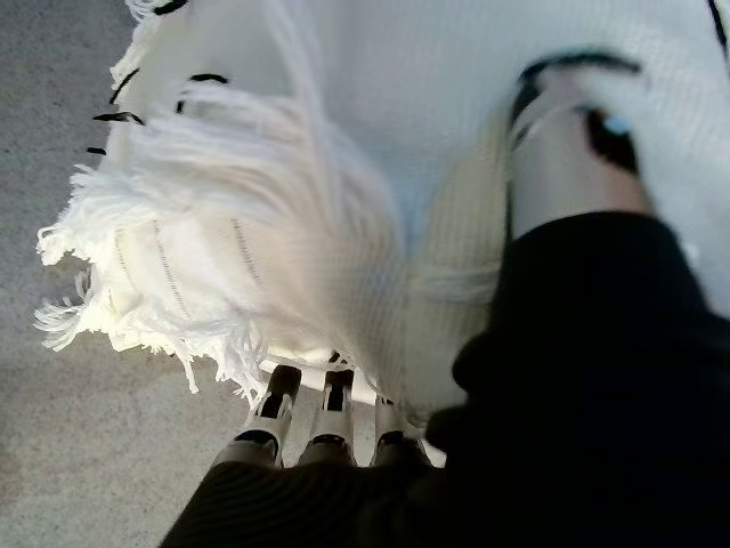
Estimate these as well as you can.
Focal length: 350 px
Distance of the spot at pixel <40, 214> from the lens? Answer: 238 millimetres
